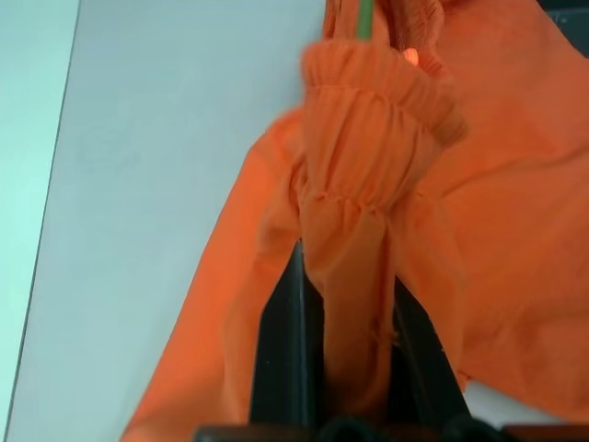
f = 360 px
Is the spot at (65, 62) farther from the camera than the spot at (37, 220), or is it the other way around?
spot at (65, 62)

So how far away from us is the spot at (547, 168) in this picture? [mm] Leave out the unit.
196

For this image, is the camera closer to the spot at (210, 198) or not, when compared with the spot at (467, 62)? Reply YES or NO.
NO

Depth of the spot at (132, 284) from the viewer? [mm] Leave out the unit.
244

